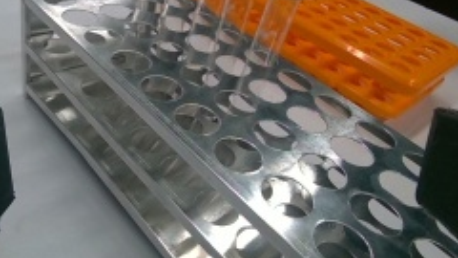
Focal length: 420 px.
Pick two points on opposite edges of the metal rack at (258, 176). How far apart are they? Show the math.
Physical span ~ 11.3 cm
Edges: (155, 243), (334, 94)
Apparent span = sqrt((334 - 155)**2 + (243 - 94)**2) = 233 px
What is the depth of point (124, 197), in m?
0.204
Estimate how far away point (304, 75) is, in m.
0.219
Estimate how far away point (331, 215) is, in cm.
14.0
